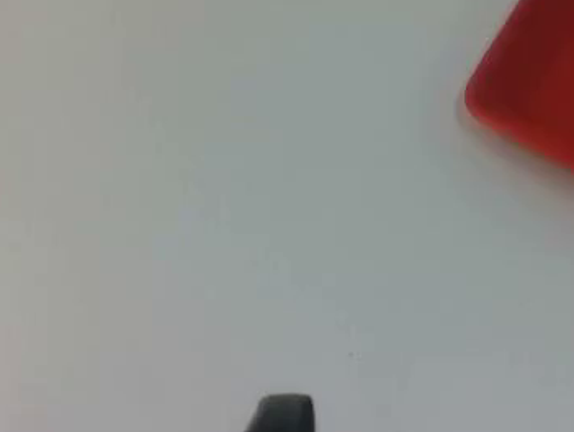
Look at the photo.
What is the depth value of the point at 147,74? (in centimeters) The depth is 58.3 cm.
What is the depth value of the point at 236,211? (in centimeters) The depth is 51.2 cm.
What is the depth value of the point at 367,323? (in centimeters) The depth is 46.2 cm.
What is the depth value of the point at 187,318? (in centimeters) The depth is 47.6 cm.
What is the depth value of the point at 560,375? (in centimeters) The depth is 43.4 cm.
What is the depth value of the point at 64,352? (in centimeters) The depth is 47.2 cm.
